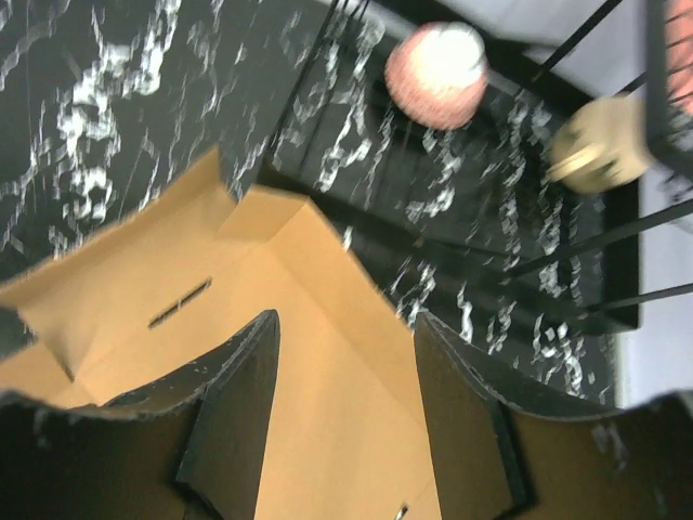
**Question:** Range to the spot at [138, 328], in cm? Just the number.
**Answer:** 33.1

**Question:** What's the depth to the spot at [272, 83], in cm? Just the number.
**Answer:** 44.1

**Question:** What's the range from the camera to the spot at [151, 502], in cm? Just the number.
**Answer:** 5.9

